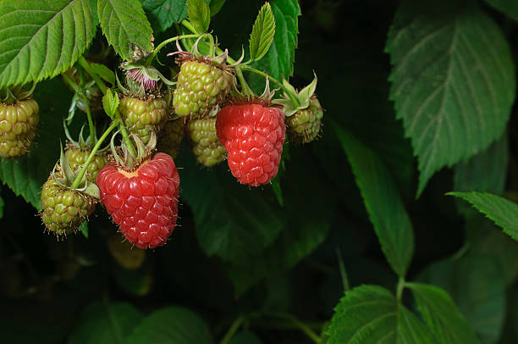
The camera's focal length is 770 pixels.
| depth to the ripe red raspberry at (x=142, y=199) | 19.8 centimetres |
| viewer distance to the thorny stem at (x=93, y=154) | 19.8 centimetres |
| the unripe green raspberry at (x=200, y=88) range from camera | 18.9 centimetres |
| the spot at (x=78, y=204) depth from viewpoint | 19.6 centimetres |
| the spot at (x=78, y=204) distance from the ripe red raspberry at (x=142, y=199) | 1.6 centimetres |
| spatial distance the unripe green raspberry at (x=200, y=88) to the thorny stem at (x=93, y=154) | 3.4 centimetres |
| straight-line distance the spot at (x=75, y=208) to the spot at (x=208, y=143) | 4.2 centimetres |
| the spot at (x=72, y=162) depth value | 20.4 centimetres |
